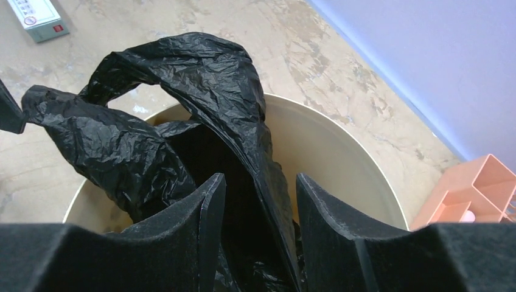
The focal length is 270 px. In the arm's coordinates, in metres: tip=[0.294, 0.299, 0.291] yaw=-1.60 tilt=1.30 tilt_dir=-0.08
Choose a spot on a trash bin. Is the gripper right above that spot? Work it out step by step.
Trash bin: pixel (316, 149)
Spot straight below the gripper: (260, 177)
Offset right in the picture ≈ 0.063 m
Offset up in the picture ≈ 0.050 m
Picture right, in the arm's axes = (cos(yaw), sin(yaw)) = (cos(-1.60), sin(-1.60)) = (-0.029, -1.000)
Picture up, in the arm's axes = (-sin(yaw), cos(yaw)) = (1.000, -0.029)
Move = offset right × picture right + offset up × picture up = 0.063 × (-0.029, -1.000) + 0.050 × (1.000, -0.029) = (0.048, -0.064) m
Target = tip + move = (0.294, 0.299) + (0.048, -0.064) = (0.342, 0.235) m
Length of the move = √(0.048² + (-0.064)²) = 0.080 m
Lined up (within 0.02 m)? 0.080 ≥ 0.02, so no
